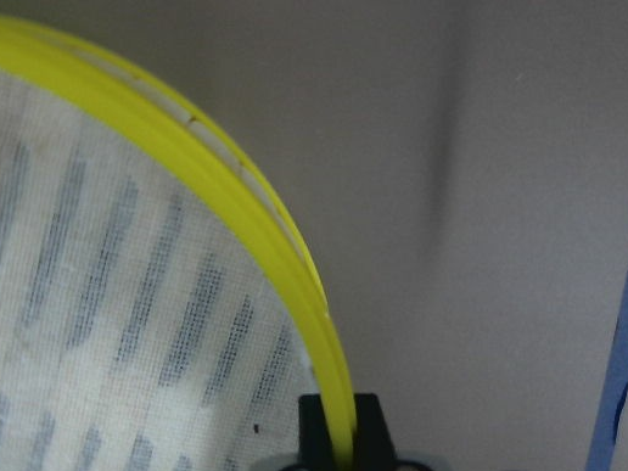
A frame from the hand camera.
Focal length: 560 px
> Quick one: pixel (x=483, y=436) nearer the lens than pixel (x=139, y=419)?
nope
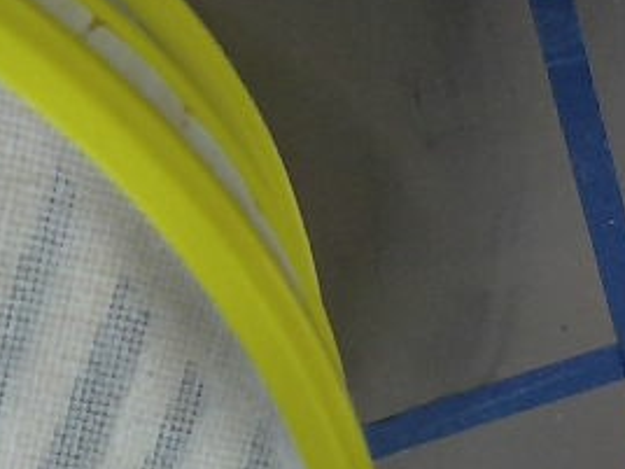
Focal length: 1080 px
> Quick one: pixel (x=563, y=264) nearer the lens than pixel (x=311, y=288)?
nope
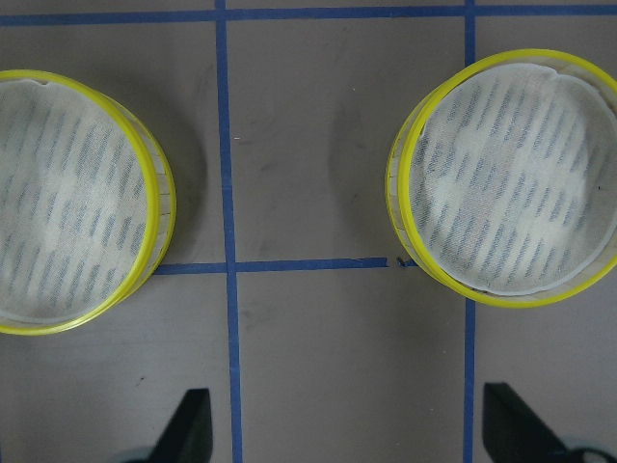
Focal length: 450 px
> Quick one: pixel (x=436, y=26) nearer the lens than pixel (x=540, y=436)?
nope
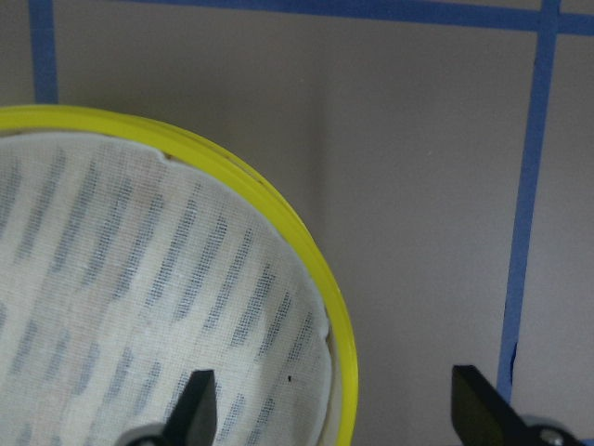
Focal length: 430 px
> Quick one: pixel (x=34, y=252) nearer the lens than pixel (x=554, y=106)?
yep
